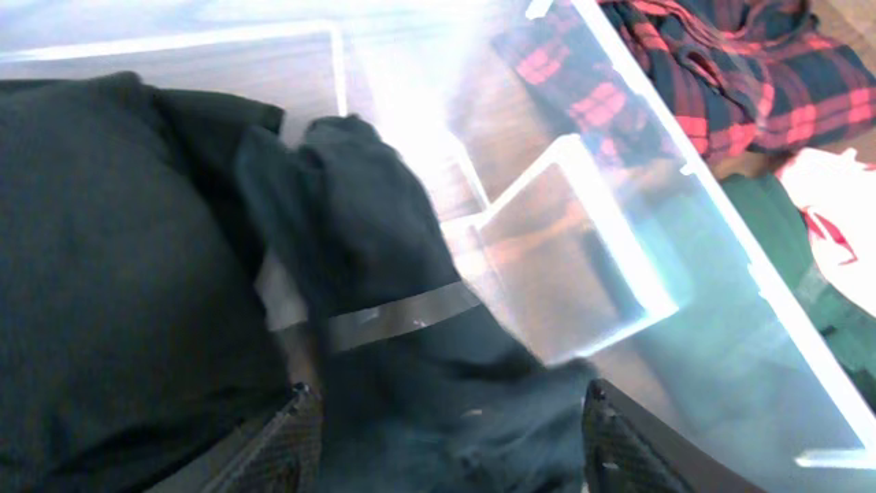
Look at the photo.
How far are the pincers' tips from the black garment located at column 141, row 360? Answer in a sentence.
The distance from the fingertips to the black garment located at column 141, row 360 is 9.2 cm.
